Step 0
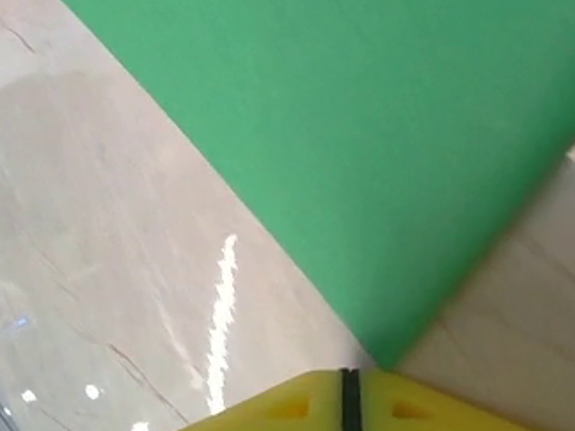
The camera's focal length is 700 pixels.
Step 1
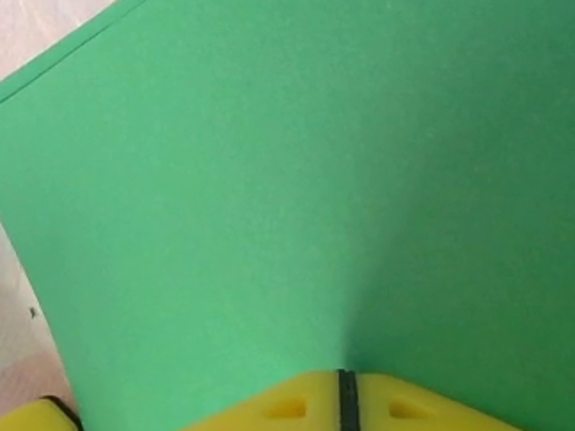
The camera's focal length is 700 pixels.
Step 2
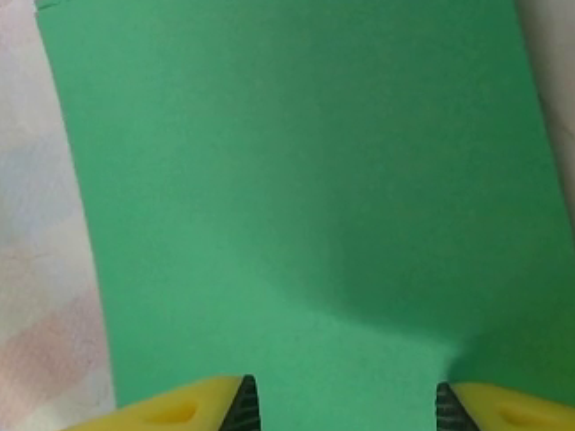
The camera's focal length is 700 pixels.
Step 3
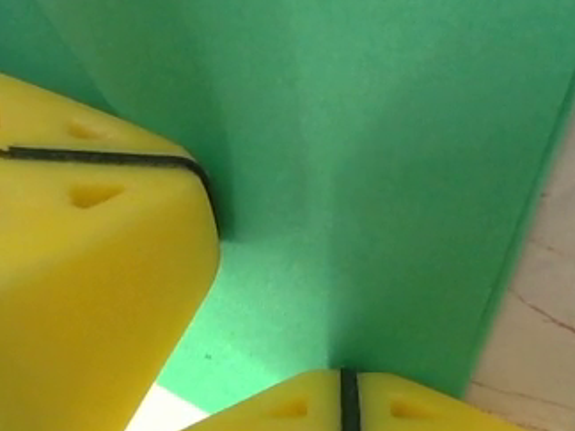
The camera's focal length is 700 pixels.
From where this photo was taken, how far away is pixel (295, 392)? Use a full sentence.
Measured from the camera, pixel (295, 392) is 8.5 cm away.
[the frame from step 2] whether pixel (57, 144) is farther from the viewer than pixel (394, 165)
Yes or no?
yes
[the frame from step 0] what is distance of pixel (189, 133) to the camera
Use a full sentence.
The camera is separated from pixel (189, 133) by 10.4 cm.
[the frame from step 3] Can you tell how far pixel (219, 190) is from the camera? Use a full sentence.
Pixel (219, 190) is at a depth of 8.6 cm.
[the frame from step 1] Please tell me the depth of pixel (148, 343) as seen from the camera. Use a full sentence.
Judging by eye, pixel (148, 343) is 14.3 cm from the camera.
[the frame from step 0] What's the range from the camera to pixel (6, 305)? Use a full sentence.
The camera sees pixel (6, 305) at a depth of 20.9 cm.
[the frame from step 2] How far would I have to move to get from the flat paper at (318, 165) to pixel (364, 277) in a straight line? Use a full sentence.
The 3D distance between the flat paper at (318, 165) and pixel (364, 277) comes to 1.6 cm.
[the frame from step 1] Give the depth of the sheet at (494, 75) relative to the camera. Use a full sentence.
Measured from the camera, the sheet at (494, 75) is 6.1 cm away.
